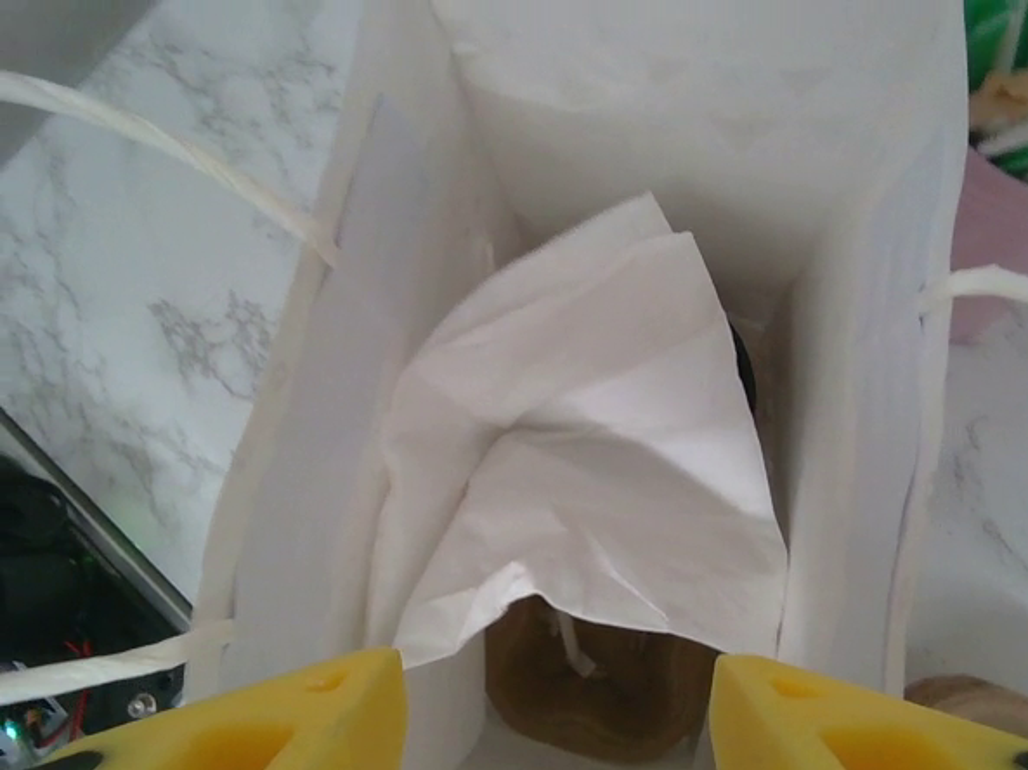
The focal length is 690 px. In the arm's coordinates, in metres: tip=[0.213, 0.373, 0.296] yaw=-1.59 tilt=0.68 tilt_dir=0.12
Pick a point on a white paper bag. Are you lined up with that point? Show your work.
White paper bag: pixel (867, 261)
Where the gripper would land, going straight down: (619, 603)
Error right in the image ≈ 0.065 m
Error up in the image ≈ 0.086 m
Image right, in the arm's axes = (cos(yaw), sin(yaw)) = (cos(-1.59), sin(-1.59)) = (-0.019, -1.000)
Image up, in the arm's axes = (-sin(yaw), cos(yaw)) = (1.000, -0.019)
Move = error right × image right + error up × image up = 0.065 × (-0.019, -1.000) + 0.086 × (1.000, -0.019) = (0.085, -0.067) m
Goal = tip + move = (0.213, 0.373) + (0.085, -0.067) = (0.298, 0.306) m
Length of the move = √(0.085² + (-0.067)²) = 0.108 m
Lined up (within 0.02 m)? 0.108 ≥ 0.02, so no
